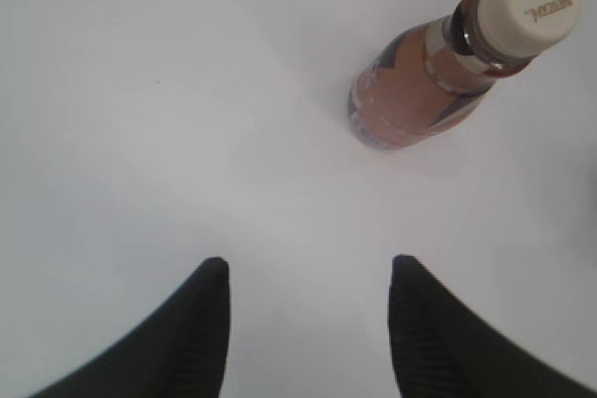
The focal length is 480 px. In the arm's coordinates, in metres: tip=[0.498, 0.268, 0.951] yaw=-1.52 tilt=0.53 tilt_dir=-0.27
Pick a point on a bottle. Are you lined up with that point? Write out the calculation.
Bottle: pixel (433, 74)
Going straight down, the gripper lands at: (252, 254)
Error right in the picture ≈ 0.070 m
Error up in the picture ≈ 0.084 m
Picture right, in the arm's axes = (cos(yaw), sin(yaw)) = (cos(-1.52), sin(-1.52)) = (0.051, -0.999)
Picture up, in the arm's axes = (-sin(yaw), cos(yaw)) = (0.999, 0.051)
Move = error right × picture right + error up × picture up = 0.070 × (0.051, -0.999) + 0.084 × (0.999, 0.051) = (0.087, -0.066) m
Goal = tip + move = (0.498, 0.268) + (0.087, -0.066) = (0.585, 0.202) m
Distance to move = √(0.087² + (-0.066)²) = 0.109 m
Lined up (within 0.02 m)? 0.109 ≥ 0.02, so no
